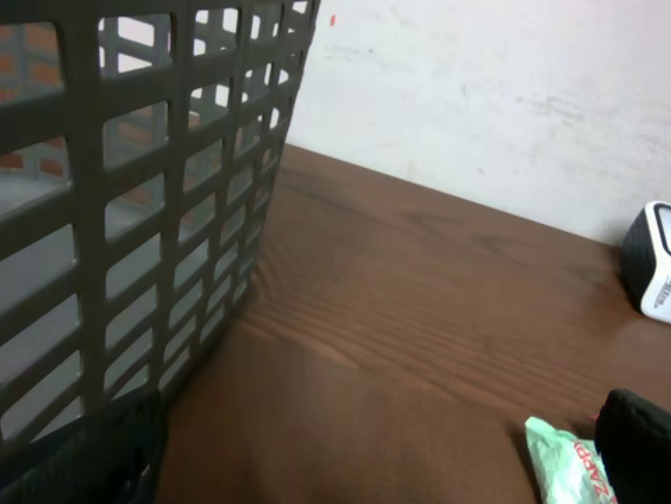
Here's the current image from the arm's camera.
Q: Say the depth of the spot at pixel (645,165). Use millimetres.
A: 513 mm
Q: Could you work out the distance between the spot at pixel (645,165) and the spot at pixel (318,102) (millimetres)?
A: 416 mm
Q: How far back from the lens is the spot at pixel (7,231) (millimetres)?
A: 102 mm
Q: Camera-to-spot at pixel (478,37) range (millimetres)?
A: 506 mm
